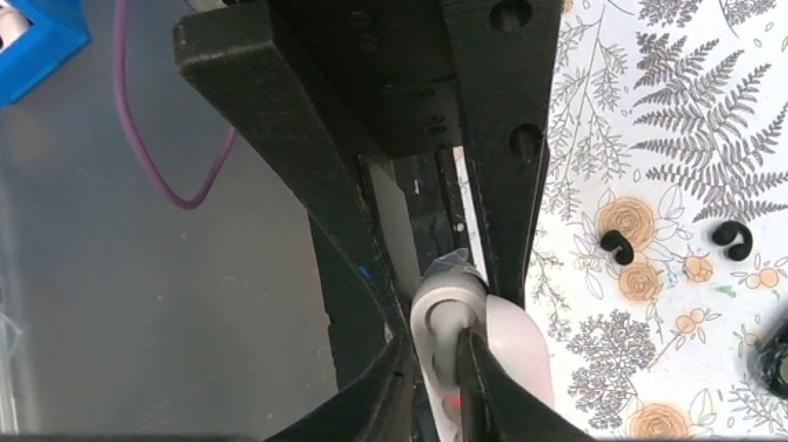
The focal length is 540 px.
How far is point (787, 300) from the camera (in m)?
0.353
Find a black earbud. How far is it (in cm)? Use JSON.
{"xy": [726, 232], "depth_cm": 35.6}
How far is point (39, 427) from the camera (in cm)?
55.7
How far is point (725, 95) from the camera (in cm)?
36.7
